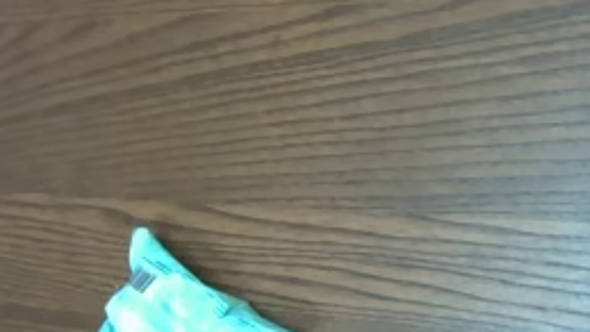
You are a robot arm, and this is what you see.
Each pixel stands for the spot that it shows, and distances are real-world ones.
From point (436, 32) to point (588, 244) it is 0.14 m.
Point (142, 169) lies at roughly 0.48 m from the camera.
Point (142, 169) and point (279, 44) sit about 0.12 m from each other.
